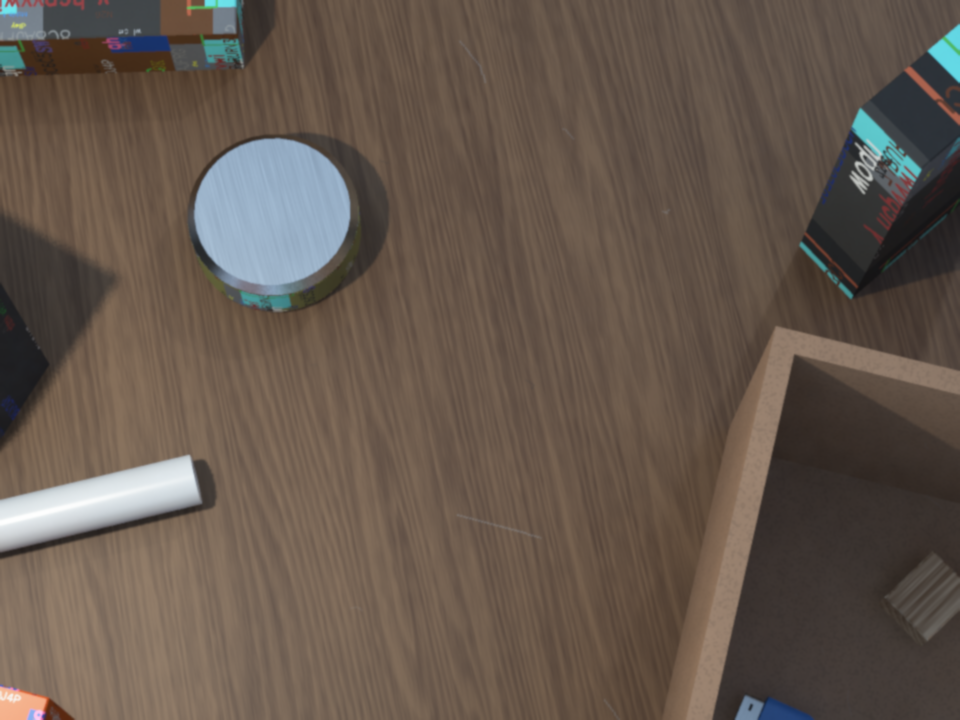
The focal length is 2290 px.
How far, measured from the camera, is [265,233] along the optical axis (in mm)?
1126

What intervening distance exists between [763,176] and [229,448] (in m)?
0.31

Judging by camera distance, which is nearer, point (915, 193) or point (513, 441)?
point (915, 193)

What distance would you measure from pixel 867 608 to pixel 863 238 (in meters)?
0.18

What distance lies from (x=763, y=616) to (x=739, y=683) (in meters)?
0.04

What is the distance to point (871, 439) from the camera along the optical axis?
3.476 ft

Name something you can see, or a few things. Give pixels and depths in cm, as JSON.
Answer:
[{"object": "can", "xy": [274, 222], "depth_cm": 112.7}]

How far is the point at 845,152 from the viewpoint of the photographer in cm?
103.6

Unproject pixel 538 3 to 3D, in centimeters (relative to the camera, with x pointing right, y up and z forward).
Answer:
(3.1, 18.7, 120.1)

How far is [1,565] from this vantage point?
1113mm

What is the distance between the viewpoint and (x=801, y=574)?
1.11 meters

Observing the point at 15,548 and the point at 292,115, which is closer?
the point at 15,548

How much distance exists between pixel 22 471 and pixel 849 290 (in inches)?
16.59

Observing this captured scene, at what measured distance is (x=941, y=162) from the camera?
100.8cm

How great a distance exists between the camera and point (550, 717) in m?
1.09

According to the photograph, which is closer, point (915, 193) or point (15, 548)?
point (915, 193)

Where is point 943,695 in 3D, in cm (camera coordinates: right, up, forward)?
(22.2, -16.1, 109.7)

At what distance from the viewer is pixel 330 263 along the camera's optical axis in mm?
1123
